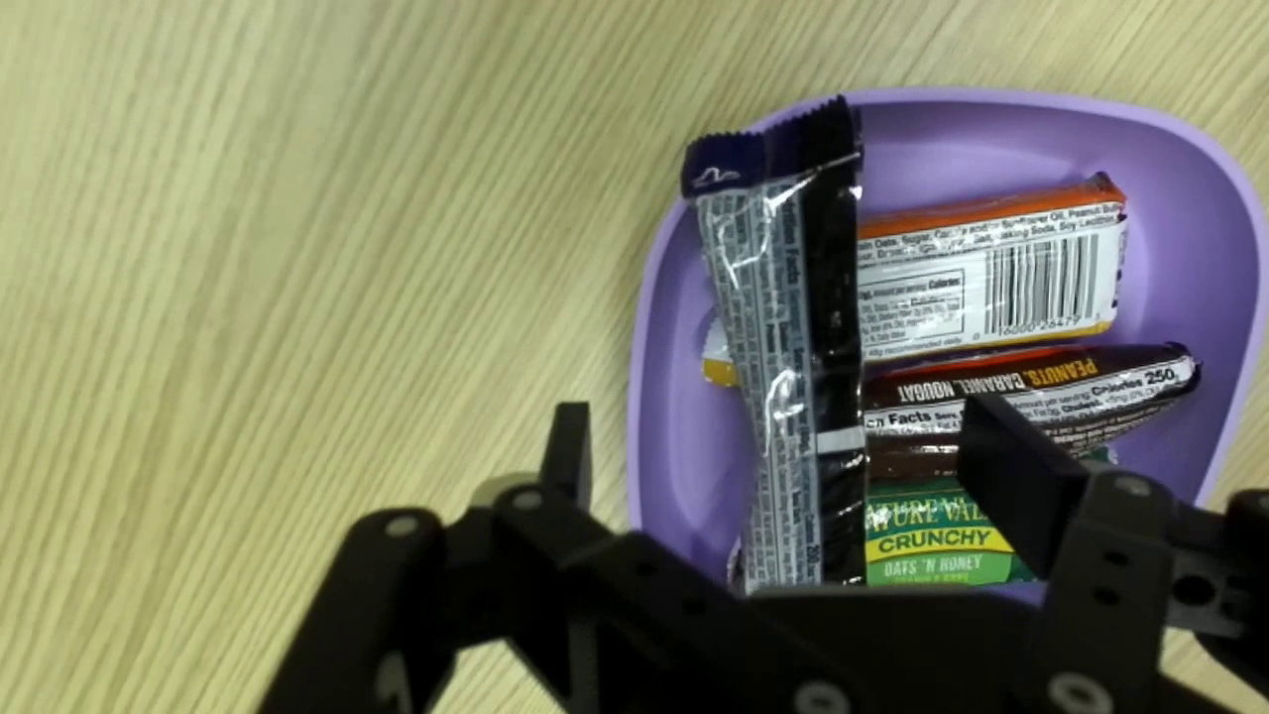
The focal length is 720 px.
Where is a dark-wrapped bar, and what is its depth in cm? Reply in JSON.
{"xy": [793, 346], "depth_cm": 19.0}
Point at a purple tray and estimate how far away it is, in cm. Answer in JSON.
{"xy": [992, 150], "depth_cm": 21.5}
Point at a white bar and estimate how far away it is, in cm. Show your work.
Location: (1002, 279)
Edge pixels: (982, 202), (1003, 345)
Apparent span = √((1003 - 982)² + (345 - 202)²) = 145 px
True span ≈ 4.2 cm
Distance = focal length × true span / apparent span = 720 × 4.2 / 145 = 20.9 cm
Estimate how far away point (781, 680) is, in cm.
7.1
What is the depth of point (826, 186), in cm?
17.3
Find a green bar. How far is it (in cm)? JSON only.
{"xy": [932, 540], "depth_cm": 23.1}
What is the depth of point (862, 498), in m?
0.210
